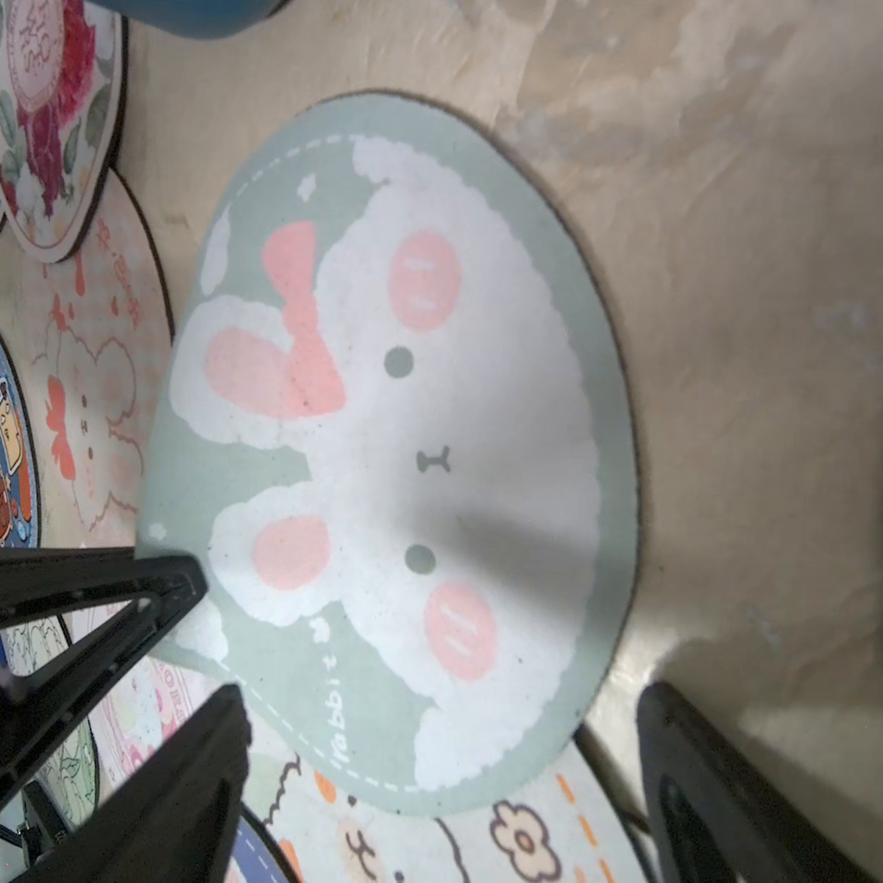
In gripper coordinates, how is the pale green bunny coaster located at column 391, row 446 offset from the fingertips, in cm? A rough figure will do.
Roughly 1 centimeter left, 3 centimeters up and 5 centimeters forward.

